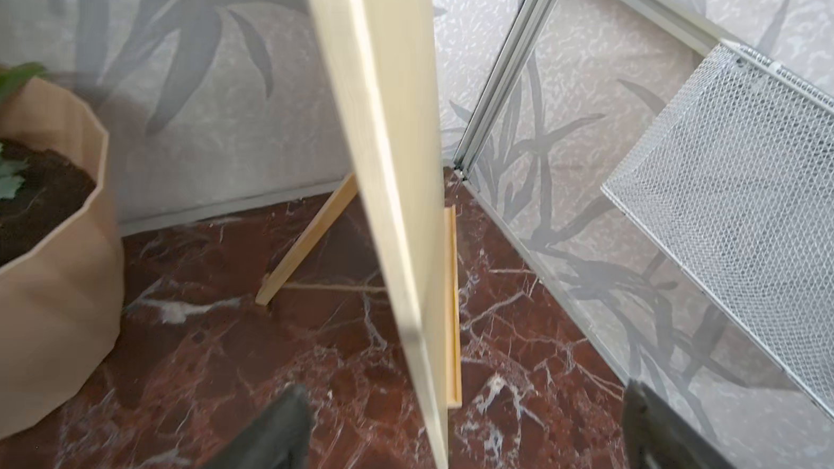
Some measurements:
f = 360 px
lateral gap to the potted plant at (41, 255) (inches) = left: 8.4
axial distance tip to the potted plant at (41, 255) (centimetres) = 8.5
